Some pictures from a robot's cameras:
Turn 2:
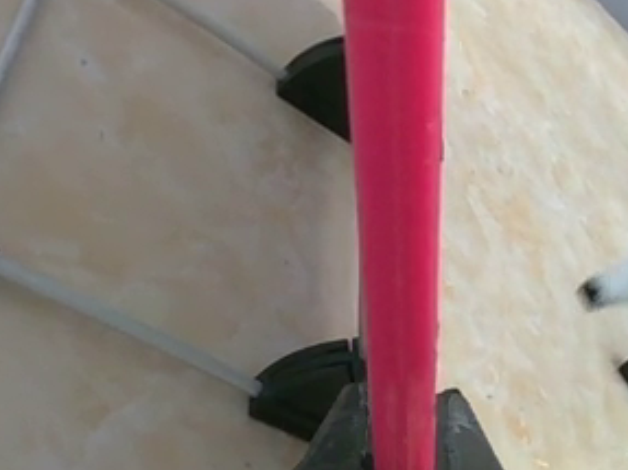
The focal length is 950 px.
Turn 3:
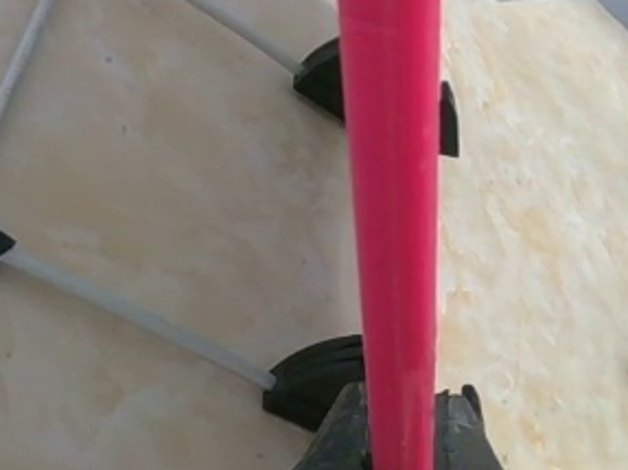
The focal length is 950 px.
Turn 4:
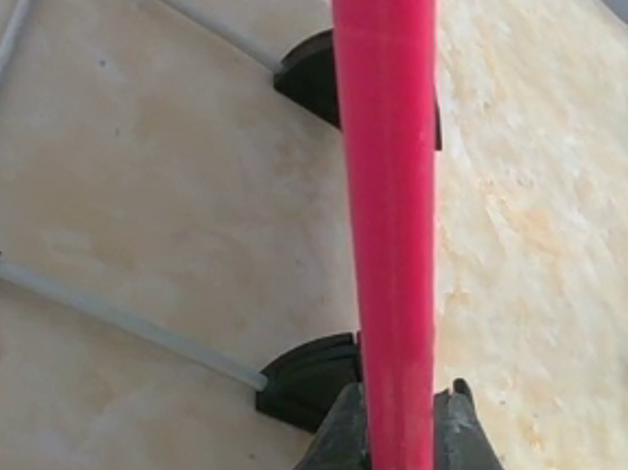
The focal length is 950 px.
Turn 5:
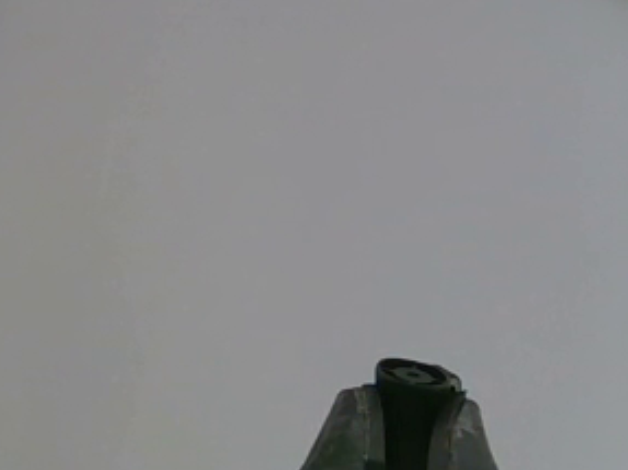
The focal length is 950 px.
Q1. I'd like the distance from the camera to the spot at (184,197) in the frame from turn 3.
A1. 30.4 cm

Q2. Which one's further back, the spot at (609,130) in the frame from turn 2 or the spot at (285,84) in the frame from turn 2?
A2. the spot at (609,130) in the frame from turn 2

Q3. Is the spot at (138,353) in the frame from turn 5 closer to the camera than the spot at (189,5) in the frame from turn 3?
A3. no

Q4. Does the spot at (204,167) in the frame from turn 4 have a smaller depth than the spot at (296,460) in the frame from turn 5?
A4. yes

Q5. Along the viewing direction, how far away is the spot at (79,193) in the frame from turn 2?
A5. 28.0 cm

